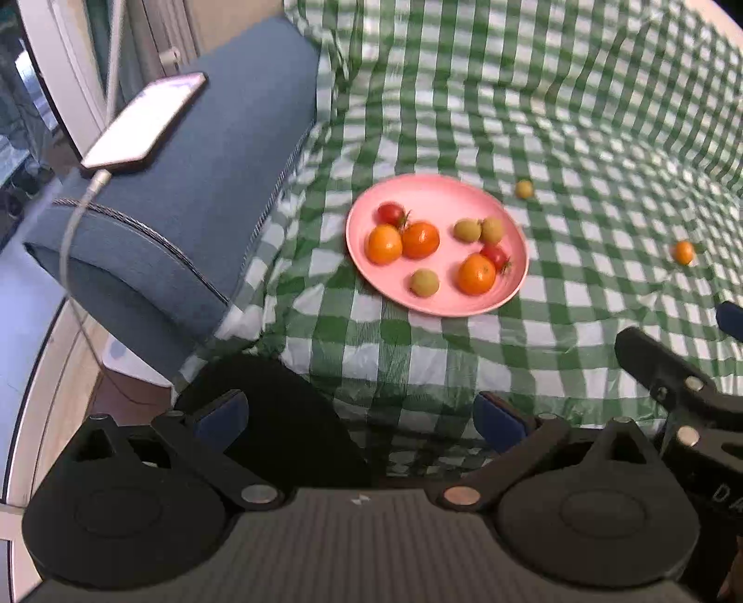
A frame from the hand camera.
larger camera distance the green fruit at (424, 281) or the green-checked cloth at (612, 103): green-checked cloth
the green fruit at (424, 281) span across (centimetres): 2.9
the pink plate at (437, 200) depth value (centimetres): 40.8
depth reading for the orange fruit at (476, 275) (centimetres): 32.6
